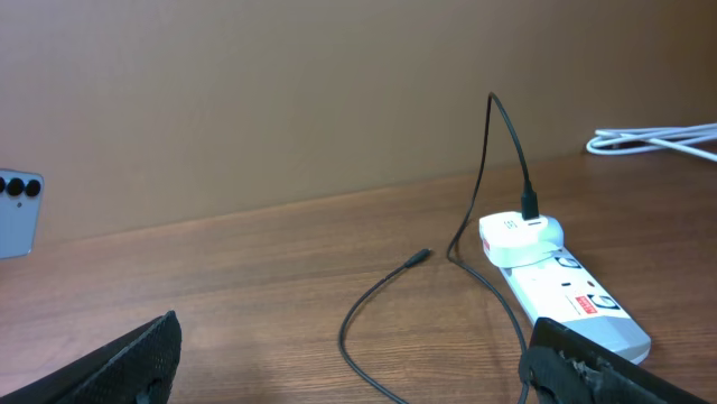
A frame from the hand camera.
Let me know the depth of the phone @ (20, 184). I need it in centimeters.
Answer:
Roughly 28.0 cm
How long is the white plug @ (521, 241) in reality? I need it in centimeters.
Answer:
Roughly 7.1 cm
In the real world, how wide is the white plug @ (521, 241)? I need it in centimeters.
Answer:
Roughly 4.8 cm
Guess how far the white plug @ (521, 241) is from the lens. I need it in centimeters.
Answer:
Roughly 33.0 cm
